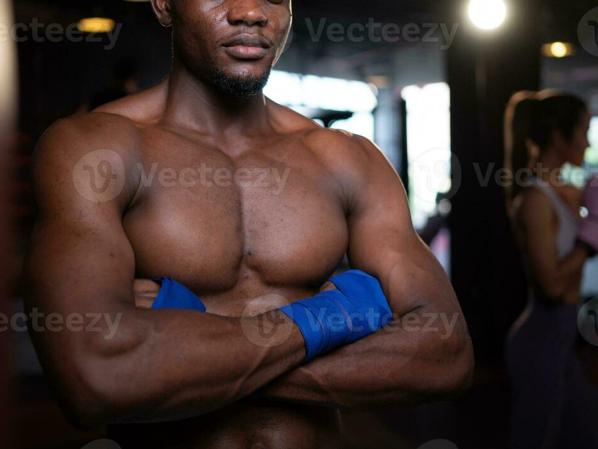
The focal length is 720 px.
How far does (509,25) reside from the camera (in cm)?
544

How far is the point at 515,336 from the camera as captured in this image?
2698 mm

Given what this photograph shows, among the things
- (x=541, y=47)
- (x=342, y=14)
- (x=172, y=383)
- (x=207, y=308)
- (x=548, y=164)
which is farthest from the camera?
(x=342, y=14)

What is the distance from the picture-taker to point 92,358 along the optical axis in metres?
1.02

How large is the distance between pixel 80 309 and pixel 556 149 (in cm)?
230

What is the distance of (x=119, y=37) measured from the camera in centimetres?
825

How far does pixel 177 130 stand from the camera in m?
1.35

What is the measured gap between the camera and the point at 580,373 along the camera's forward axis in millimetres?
2563

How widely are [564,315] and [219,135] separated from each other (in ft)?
5.80

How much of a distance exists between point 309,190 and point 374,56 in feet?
46.0

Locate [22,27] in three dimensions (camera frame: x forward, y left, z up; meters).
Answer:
(6.21, 2.38, 1.70)

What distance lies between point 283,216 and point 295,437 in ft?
1.30

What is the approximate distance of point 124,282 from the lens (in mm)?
1116

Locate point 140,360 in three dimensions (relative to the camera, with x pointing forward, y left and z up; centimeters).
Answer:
(104, 22, -19)

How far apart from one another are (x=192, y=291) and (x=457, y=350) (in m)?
0.47

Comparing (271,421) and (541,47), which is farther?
(541,47)

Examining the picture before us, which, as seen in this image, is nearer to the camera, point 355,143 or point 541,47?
point 355,143

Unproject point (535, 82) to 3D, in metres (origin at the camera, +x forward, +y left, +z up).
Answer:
(5.60, -1.85, 1.11)

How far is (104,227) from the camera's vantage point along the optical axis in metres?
1.14

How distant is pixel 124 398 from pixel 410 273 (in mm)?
563

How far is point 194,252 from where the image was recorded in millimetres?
1246

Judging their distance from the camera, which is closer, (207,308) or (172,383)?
(172,383)

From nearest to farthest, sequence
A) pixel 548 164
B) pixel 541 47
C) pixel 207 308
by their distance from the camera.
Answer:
pixel 207 308 < pixel 548 164 < pixel 541 47
